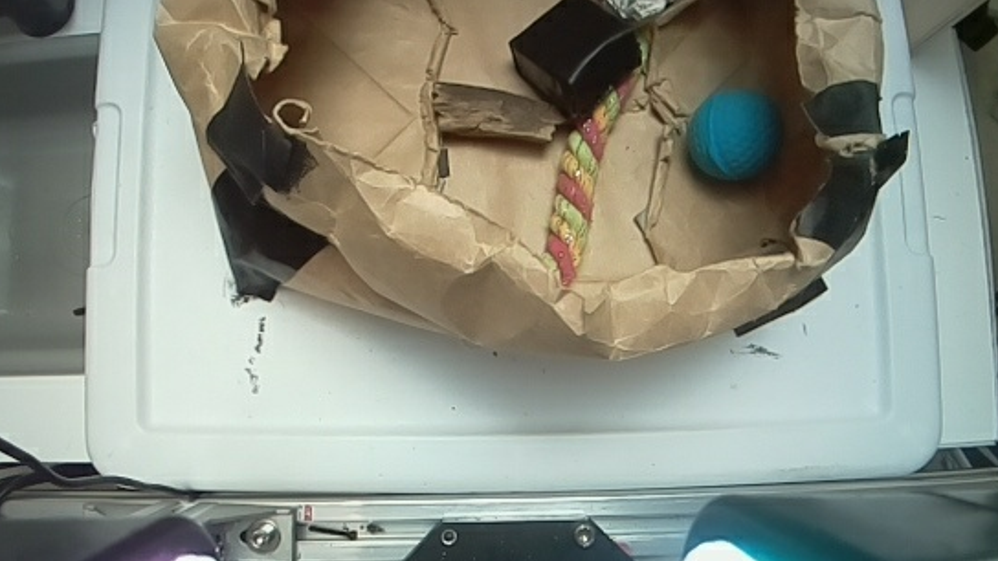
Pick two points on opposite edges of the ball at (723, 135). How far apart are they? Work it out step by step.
Actual span ≈ 3.9 cm
Opposite edges: (687, 135), (780, 135)
Span in the image = 780 - 687 = 93 px
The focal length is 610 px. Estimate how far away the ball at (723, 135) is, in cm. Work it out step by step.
Depth = focal length · actual span / span in the image = 610 · 3.9 / 93 = 25.6 cm
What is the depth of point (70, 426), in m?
0.296
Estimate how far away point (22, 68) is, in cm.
31.9
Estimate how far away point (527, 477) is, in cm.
27.7
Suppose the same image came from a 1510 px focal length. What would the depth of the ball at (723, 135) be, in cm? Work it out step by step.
Depth = focal length · actual span / span in the image = 1510 · 3.9 / 93 = 63.3 cm
